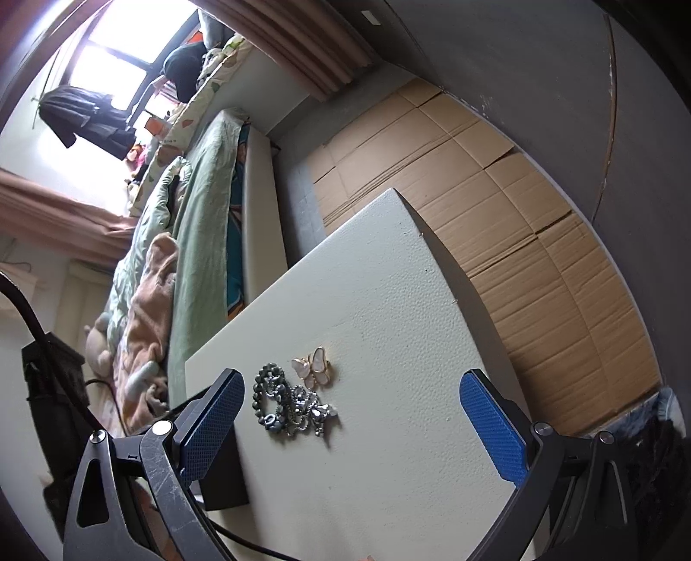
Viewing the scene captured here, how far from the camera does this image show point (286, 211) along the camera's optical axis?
1.108 metres

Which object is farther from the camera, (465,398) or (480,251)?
(480,251)

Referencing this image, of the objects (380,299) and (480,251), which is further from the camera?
(480,251)

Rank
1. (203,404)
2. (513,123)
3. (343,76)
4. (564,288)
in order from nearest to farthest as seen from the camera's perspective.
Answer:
1. (203,404)
2. (564,288)
3. (513,123)
4. (343,76)

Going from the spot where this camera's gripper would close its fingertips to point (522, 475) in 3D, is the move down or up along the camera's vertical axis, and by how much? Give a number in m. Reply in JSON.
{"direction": "down", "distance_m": 0.017}

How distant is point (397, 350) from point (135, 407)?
56.0 centimetres

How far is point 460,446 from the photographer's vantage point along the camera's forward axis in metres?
0.126

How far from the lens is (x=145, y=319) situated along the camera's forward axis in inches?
18.69

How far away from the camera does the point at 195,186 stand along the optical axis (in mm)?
725

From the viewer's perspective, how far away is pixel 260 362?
0.259 meters

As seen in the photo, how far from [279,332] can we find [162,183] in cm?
90.9

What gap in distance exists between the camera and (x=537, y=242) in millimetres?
480

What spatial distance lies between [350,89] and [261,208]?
3.010ft

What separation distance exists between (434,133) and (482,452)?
904mm

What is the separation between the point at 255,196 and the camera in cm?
87.6

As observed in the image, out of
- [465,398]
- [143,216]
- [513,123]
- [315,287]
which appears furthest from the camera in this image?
[143,216]

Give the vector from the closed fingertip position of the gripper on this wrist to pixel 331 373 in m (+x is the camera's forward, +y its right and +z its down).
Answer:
(0.070, -0.015, 0.023)

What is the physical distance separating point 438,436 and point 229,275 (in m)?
0.613

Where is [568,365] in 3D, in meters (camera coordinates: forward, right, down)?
(0.383, 0.433, 0.135)

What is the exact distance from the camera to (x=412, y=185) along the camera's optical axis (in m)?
0.733

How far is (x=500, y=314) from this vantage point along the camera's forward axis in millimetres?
504

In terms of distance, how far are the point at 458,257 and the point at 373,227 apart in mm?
460

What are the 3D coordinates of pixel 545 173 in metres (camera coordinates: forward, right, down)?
(0.483, 0.492, -0.311)

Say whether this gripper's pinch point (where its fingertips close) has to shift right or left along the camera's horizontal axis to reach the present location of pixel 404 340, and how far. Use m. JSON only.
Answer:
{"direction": "right", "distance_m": 0.034}

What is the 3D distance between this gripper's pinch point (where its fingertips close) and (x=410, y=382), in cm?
4.9

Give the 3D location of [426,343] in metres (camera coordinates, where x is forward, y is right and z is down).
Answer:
(0.157, 0.047, 0.029)

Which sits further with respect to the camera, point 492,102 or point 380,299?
point 492,102
